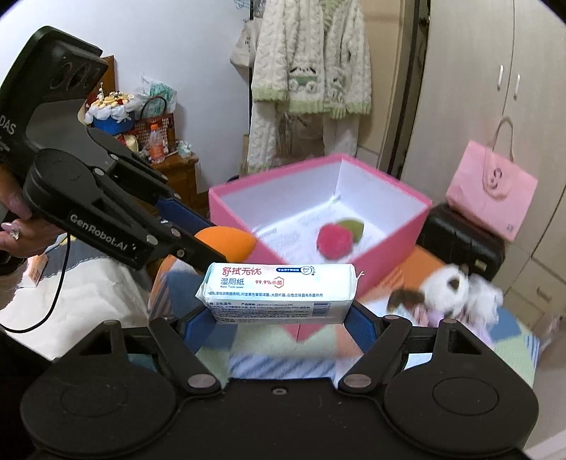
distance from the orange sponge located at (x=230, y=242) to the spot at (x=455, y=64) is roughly 109.2 cm
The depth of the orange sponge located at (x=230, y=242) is 19.5 cm.
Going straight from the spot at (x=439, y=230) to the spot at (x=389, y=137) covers 59.5 cm.
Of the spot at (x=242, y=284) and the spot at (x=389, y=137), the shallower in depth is the spot at (x=242, y=284).
